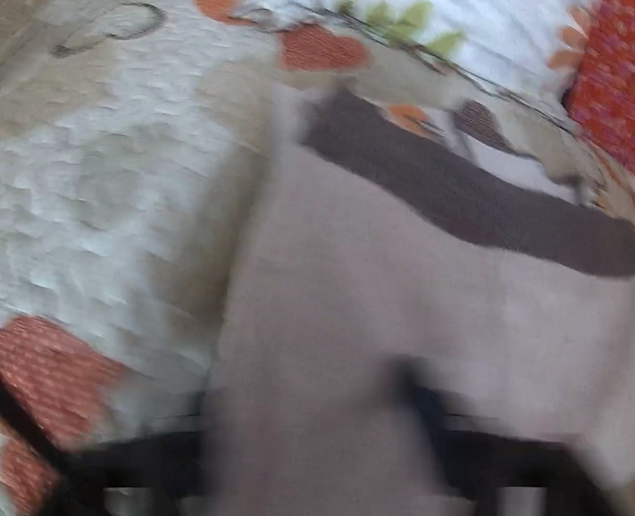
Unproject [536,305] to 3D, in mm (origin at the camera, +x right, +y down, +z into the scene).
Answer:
(135, 27, 163)

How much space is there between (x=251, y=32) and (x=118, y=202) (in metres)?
0.191

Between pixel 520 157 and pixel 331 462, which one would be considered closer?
pixel 331 462

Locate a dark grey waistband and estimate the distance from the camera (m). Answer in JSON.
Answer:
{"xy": [486, 209], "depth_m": 0.190}

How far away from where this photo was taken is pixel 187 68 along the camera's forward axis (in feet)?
0.597

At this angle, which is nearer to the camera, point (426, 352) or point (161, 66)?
point (426, 352)

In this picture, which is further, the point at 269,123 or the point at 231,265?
the point at 269,123

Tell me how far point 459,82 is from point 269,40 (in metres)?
0.189

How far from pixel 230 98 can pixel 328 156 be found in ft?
0.244

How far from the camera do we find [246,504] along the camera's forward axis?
87 millimetres

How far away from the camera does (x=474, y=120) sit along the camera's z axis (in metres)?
0.245

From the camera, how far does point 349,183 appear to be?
162 mm

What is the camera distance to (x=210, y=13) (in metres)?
0.223

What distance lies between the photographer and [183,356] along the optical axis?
107 millimetres

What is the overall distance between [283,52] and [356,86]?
65mm

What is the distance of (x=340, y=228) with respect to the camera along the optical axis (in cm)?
14.8

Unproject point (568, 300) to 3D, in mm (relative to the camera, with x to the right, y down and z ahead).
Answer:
(174, 26, 172)

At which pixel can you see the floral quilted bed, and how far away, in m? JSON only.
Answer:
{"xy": [85, 200], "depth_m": 0.124}

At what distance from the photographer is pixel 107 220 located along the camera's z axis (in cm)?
12.3
